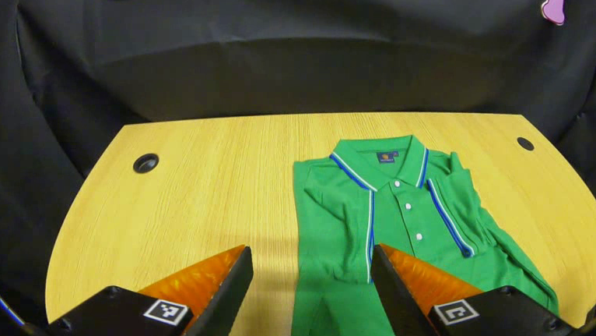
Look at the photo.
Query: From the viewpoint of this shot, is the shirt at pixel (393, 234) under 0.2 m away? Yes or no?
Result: no
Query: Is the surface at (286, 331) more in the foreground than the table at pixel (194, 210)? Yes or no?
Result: yes
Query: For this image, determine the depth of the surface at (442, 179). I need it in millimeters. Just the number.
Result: 336
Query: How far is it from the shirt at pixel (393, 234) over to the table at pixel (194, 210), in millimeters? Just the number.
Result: 270
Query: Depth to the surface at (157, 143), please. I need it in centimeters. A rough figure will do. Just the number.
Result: 45
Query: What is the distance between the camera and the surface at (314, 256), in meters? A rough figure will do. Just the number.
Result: 0.27
